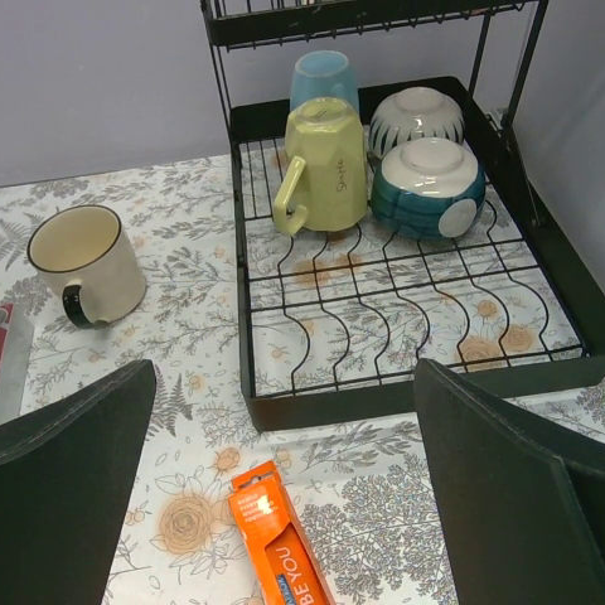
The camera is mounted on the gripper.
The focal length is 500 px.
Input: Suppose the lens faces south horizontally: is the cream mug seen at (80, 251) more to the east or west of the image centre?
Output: east
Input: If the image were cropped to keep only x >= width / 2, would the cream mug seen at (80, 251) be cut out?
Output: yes
